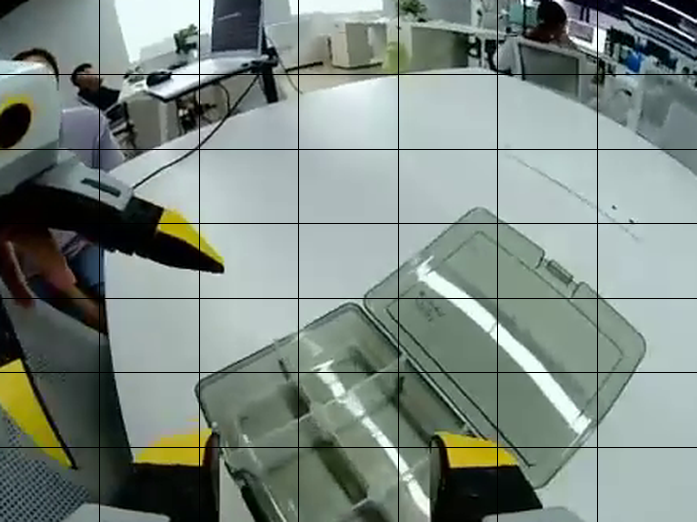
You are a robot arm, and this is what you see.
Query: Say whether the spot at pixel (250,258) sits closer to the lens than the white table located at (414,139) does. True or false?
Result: True.
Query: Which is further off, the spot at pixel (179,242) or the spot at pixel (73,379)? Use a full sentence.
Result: Measured from the camera, the farther of the spot at pixel (179,242) and the spot at pixel (73,379) is the spot at pixel (73,379).
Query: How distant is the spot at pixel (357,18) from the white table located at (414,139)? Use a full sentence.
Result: The estimated distance from the spot at pixel (357,18) to the white table located at (414,139) is 186.4 inches.
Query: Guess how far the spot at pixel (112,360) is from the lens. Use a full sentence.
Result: The spot at pixel (112,360) sits 9.5 inches from the camera.
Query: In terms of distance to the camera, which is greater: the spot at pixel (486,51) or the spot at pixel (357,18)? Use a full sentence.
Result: In this photo, of the spot at pixel (486,51) and the spot at pixel (357,18), the more distant one is the spot at pixel (357,18).
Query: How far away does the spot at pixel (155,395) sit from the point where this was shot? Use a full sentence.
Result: The distance from the camera to the spot at pixel (155,395) is 8.5 inches.
